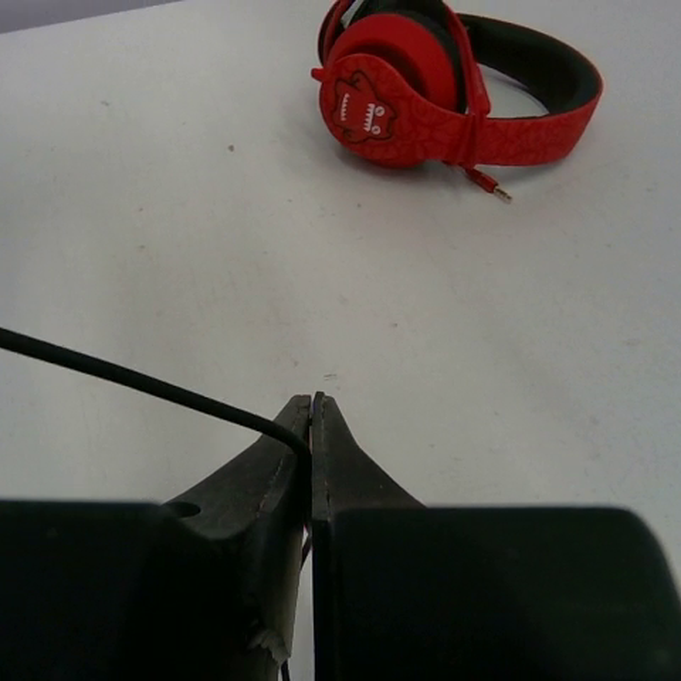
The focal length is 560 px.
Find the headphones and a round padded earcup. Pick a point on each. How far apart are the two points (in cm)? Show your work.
Headphones: pixel (402, 92), depth ≈ 30.1 cm
Round padded earcup: pixel (417, 48), depth ≈ 30.0 cm
Gap across the image ≈ 2.5 cm
Depth gap = 30.1 - 30.0 = 0.1 cm
Straight-line distance = √(gap across the image² + depth gap²) = √(2.5² + 0.1²) = 2.5 cm
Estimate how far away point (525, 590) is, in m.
0.03
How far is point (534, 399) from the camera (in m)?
0.26
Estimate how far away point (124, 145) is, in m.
0.39
